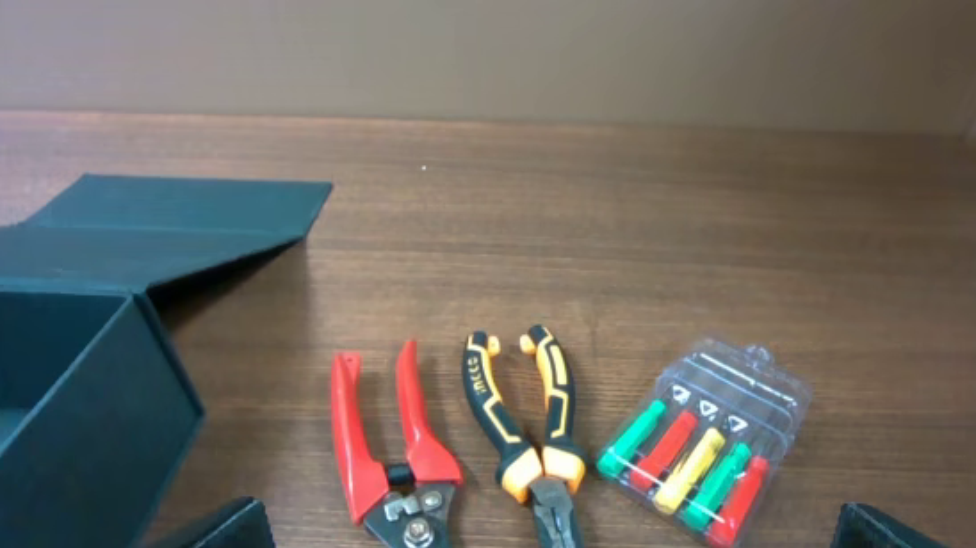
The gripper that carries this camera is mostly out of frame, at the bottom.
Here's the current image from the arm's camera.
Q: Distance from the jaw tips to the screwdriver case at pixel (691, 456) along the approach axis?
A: That'd be 6.0in.
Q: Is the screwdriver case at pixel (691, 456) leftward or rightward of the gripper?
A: Easy: right.
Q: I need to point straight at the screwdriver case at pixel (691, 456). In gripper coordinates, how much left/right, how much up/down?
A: Go 2.6in to the right and 4.1in down.
